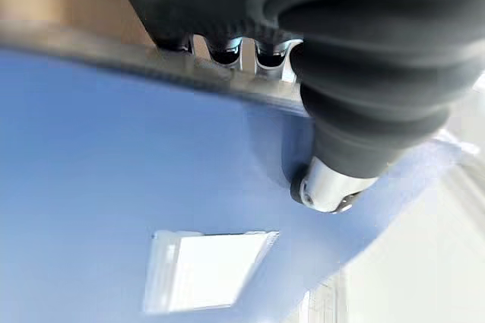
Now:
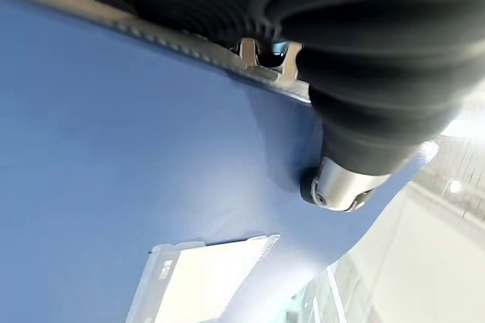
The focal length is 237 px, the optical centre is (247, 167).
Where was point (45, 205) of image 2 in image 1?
out of view
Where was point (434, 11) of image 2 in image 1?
on the gripper
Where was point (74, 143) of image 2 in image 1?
out of view
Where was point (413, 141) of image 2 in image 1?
on the gripper
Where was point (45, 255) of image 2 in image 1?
out of view
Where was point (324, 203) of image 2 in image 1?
on the gripper
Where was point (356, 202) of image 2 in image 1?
on the gripper
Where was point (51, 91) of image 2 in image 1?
out of view
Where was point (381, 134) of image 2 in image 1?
on the gripper
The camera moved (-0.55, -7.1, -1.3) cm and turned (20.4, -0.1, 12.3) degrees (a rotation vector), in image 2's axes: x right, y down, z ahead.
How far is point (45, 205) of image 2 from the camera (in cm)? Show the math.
In image 1: out of view, so can't triangulate
Estimated depth ≈ 9.1 cm
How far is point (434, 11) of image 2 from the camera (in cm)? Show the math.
In image 1: it moves with the camera, so can't triangulate
Estimated depth ≈ 4.0 cm
